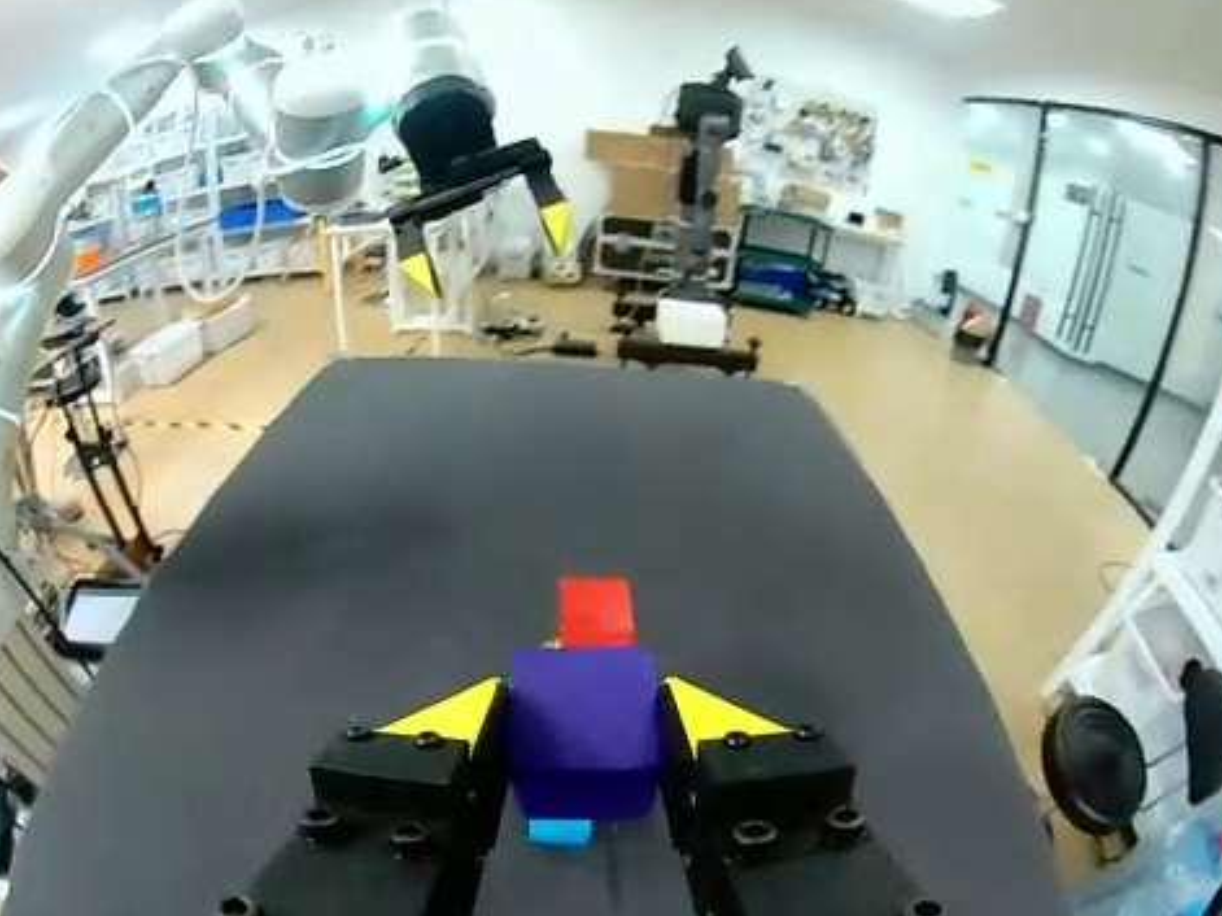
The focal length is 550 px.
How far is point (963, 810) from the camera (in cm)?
25.2
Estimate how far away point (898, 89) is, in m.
3.072
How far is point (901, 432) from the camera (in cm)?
233.2
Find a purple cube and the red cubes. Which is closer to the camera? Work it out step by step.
Purple cube: at (585, 753), depth ≈ 9.2 cm
Red cubes: at (595, 611), depth ≈ 23.2 cm
Depths: 9.2 < 23.2
Closer to the camera: purple cube
